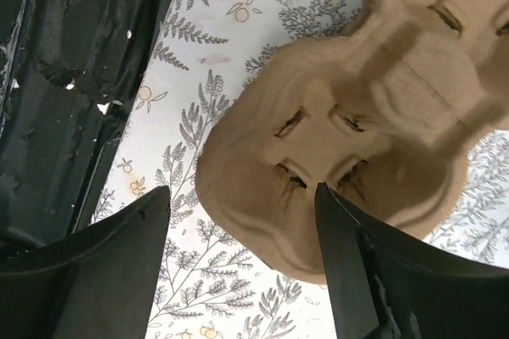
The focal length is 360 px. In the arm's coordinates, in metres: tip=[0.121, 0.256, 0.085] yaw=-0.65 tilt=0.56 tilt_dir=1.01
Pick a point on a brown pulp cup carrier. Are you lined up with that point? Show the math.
Brown pulp cup carrier: pixel (376, 112)
Where the gripper would land: (246, 166)
Gap right in the picture ~ 0.056 m
Gap up in the picture ~ 0.032 m
Picture right, in the arm's axes = (cos(yaw), sin(yaw)) = (cos(-0.65), sin(-0.65)) = (0.796, -0.605)
Picture up, in the arm's axes = (-sin(yaw), cos(yaw)) = (0.605, 0.796)
Move = gap right * picture right + gap up * picture up = 0.056 * (0.796, -0.605) + 0.032 * (0.605, 0.796) = (0.064, -0.008) m
Target = tip + move = (0.121, 0.256) + (0.064, -0.008) = (0.185, 0.248) m
Length of the move = sqrt(0.064**2 + (-0.008)**2) = 0.064 m
Lined up (within 0.02 m)? 0.064 >= 0.02, so no
